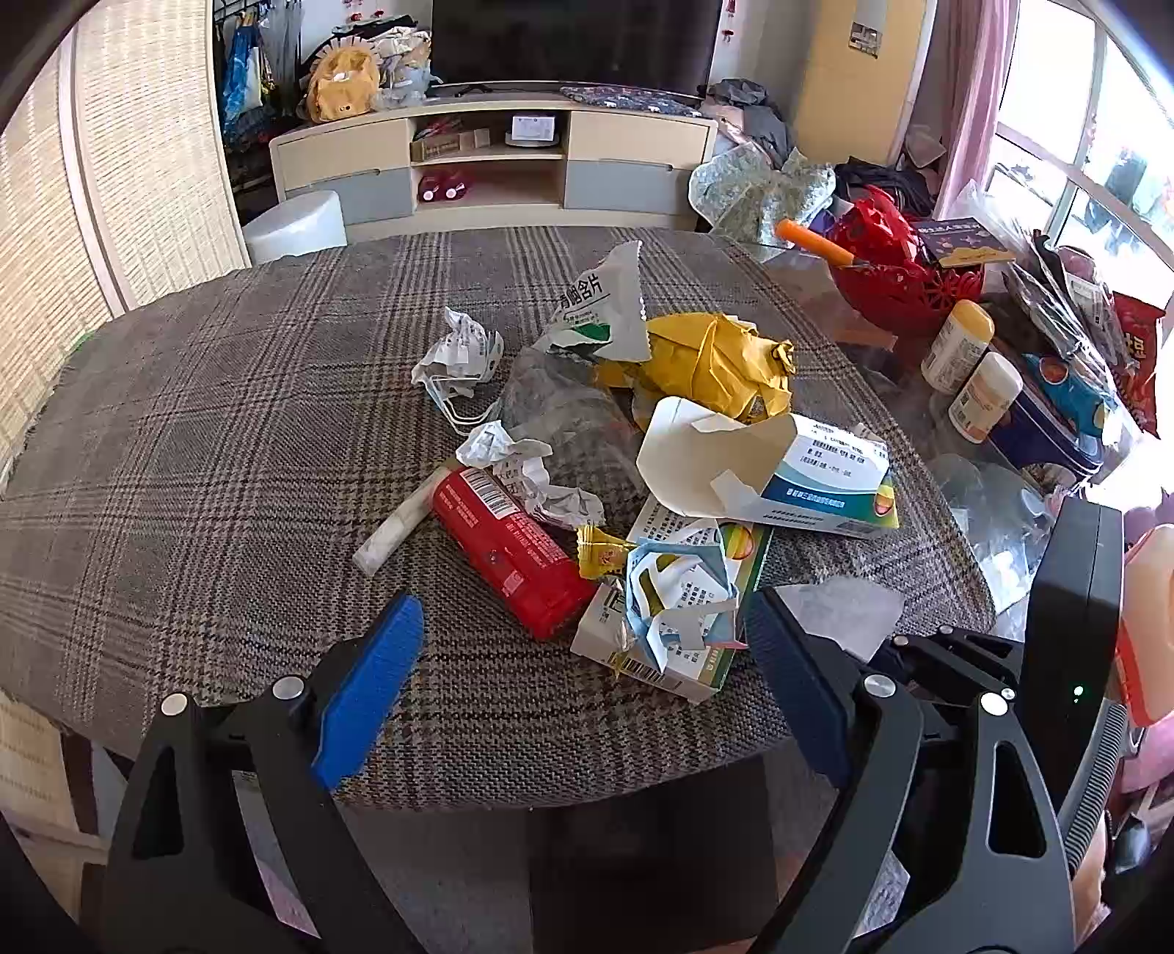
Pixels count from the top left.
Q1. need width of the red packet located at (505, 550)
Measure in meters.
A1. approximately 0.034 m

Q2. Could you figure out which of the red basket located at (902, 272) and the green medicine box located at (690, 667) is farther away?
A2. the red basket

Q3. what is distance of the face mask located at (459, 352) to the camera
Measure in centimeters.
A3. approximately 25.9 cm

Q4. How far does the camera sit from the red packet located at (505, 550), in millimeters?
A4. approximately 191 mm

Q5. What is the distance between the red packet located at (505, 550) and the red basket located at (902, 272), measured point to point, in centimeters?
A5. approximately 44.5 cm

